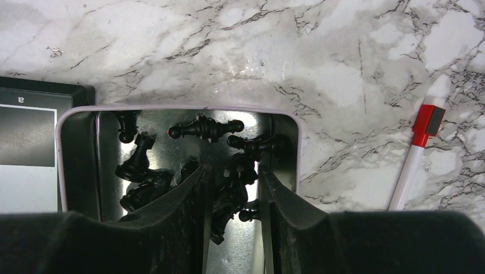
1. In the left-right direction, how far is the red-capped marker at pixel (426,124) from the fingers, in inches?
It comes to 5.9in to the right.
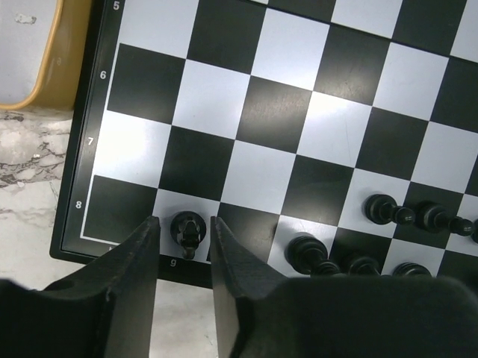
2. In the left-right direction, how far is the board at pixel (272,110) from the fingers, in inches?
It comes to 1.7in to the right.
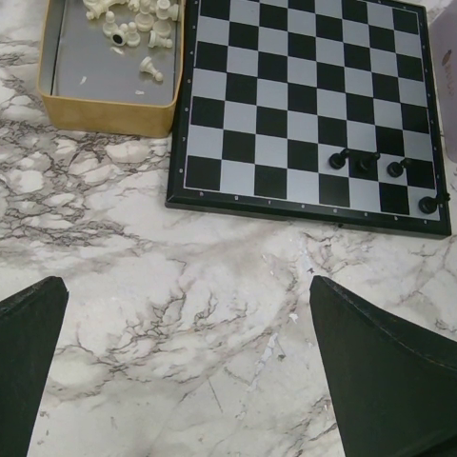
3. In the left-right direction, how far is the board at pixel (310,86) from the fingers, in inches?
It comes to 4.6in to the right.
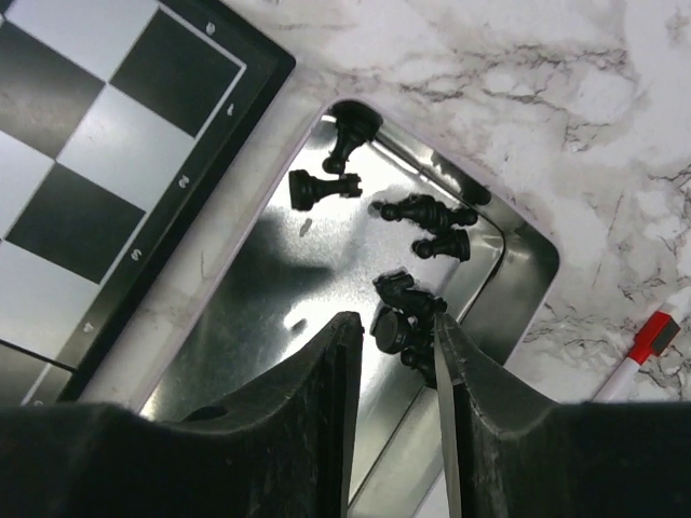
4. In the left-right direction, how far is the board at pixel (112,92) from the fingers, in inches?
It comes to 3.8in to the left.
